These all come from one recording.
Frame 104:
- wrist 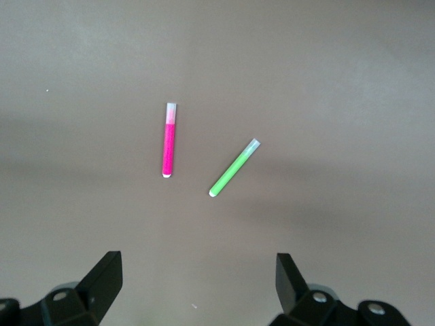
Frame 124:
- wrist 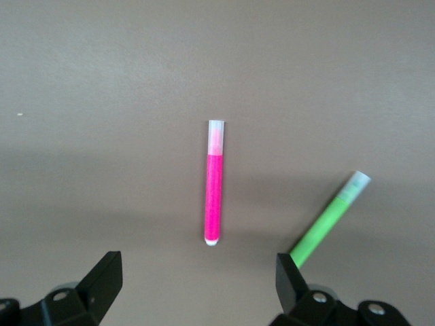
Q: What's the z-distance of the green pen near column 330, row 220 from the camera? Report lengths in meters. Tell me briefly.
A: About 0.276 m.
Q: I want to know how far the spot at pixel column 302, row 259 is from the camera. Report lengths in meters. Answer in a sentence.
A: I'd say 0.284 m.
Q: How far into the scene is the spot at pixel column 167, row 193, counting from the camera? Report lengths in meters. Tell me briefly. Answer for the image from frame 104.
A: Estimated at 0.497 m.
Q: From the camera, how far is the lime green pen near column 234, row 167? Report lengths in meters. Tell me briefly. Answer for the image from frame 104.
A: Roughly 0.479 m from the viewpoint.
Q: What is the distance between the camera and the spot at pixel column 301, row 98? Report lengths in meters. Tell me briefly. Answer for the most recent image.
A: Looks like 0.269 m.
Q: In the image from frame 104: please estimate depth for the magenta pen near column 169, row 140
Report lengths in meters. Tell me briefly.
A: Depth: 0.463 m.
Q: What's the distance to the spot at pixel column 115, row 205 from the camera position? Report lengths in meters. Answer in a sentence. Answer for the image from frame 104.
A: It's 0.499 m away.
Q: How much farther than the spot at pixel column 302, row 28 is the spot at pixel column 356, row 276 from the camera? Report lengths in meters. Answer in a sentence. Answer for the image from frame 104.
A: The spot at pixel column 356, row 276 is farther by 0.125 m.
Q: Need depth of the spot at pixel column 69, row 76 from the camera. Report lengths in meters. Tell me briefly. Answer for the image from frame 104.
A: Roughly 0.439 m.
